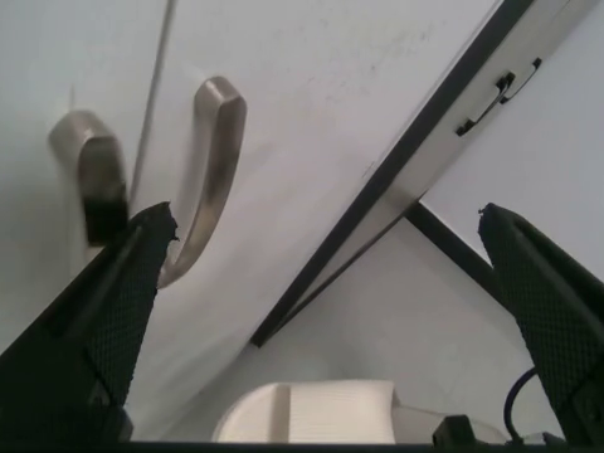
1. Relative to the camera, is the point at (581, 195) farther off than the point at (442, 208)? Yes or no?
No.
2. Is the point at (443, 240) less than 60cm away from where the picture was taken? Yes or no?
No.
3. Length of the straight line joining the point at (564, 121) and the point at (581, 195) (centimetres)? Use a full sentence.
Between the point at (564, 121) and the point at (581, 195), the distance is 16.6cm.
